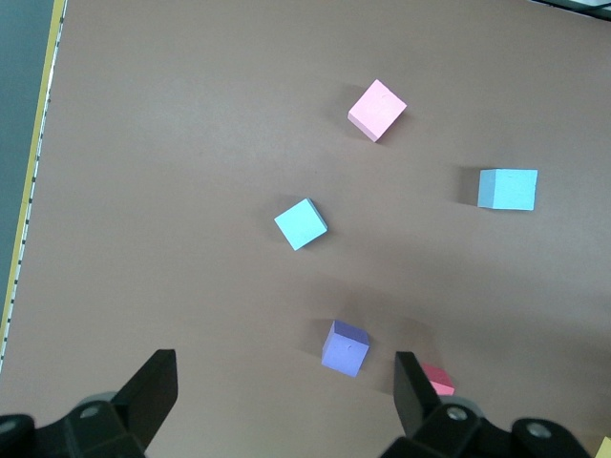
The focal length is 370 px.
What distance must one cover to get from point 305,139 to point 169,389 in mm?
525

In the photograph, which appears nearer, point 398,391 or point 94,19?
point 398,391

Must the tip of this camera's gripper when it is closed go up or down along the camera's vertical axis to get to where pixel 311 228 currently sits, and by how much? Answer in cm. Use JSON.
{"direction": "up", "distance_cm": 6.9}

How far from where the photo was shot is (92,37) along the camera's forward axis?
2.049 ft

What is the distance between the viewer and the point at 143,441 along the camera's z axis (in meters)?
0.13

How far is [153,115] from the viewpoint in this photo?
63.3cm

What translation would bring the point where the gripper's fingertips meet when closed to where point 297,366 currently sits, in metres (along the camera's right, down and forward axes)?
(-0.010, 0.181, 0.506)

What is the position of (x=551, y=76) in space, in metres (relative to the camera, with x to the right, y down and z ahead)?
(0.385, -0.248, 0.580)

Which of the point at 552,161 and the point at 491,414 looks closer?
the point at 552,161

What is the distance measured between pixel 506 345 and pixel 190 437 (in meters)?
0.61

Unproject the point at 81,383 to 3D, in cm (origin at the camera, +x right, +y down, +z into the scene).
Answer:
(-43.7, 28.9, 70.7)

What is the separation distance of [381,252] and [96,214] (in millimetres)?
511

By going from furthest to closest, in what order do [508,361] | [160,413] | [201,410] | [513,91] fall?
[201,410] → [508,361] → [513,91] → [160,413]

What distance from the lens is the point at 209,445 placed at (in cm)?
70.3

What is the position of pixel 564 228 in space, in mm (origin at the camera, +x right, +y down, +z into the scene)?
(424, -8, 606)

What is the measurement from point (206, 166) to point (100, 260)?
265 mm

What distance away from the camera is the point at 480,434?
3.90 inches

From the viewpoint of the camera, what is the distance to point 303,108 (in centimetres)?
61.3

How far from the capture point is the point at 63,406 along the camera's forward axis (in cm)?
71.6

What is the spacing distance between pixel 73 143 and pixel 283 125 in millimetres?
376

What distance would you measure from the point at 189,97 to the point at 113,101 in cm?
13.7

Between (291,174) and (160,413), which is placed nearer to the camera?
(160,413)

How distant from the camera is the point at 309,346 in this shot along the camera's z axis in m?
0.66

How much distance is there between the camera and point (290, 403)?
0.68m

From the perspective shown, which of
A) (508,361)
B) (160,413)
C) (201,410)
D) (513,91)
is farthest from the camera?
(201,410)

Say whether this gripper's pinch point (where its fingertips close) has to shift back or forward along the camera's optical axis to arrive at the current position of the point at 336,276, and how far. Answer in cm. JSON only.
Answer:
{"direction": "forward", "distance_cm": 48.0}

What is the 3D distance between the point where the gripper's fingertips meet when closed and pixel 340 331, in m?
0.47
